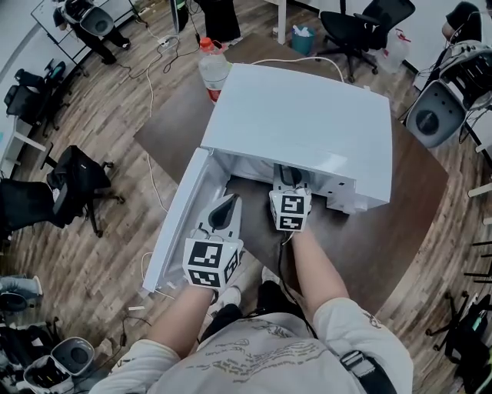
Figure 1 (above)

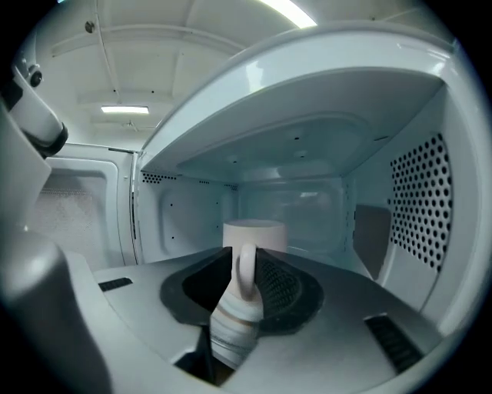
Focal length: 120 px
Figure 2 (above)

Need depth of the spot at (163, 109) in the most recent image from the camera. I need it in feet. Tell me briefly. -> About 7.1 ft.
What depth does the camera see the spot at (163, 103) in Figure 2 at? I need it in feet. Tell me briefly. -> Estimated at 6.2 ft.
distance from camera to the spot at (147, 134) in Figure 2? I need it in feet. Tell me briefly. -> About 8.7 ft.
